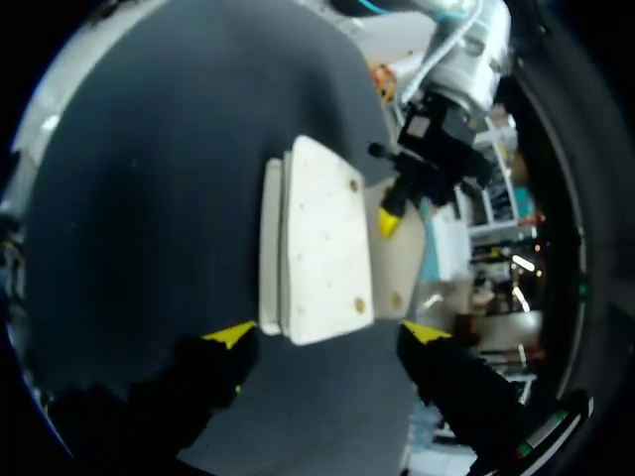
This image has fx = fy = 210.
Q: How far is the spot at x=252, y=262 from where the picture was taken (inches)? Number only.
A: 8.2
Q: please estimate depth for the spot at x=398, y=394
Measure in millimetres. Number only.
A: 412
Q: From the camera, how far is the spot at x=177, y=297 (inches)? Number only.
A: 5.7
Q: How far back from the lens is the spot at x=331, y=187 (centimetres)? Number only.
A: 22.3
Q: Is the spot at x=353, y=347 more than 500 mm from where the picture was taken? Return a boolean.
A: false
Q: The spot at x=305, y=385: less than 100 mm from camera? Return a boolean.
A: false
